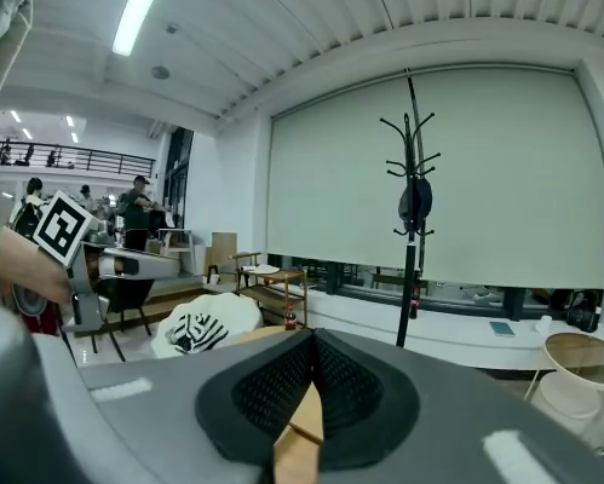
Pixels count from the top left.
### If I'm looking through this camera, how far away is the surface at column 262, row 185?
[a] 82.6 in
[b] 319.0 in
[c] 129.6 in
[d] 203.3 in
a

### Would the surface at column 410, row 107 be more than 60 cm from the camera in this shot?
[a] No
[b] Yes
b

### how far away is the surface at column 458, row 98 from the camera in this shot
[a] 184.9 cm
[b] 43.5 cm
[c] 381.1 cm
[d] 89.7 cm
d

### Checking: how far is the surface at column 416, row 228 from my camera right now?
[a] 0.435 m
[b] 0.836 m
b

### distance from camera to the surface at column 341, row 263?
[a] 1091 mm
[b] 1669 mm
b

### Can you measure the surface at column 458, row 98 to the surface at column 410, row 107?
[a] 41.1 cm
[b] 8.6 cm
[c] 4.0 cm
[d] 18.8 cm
a

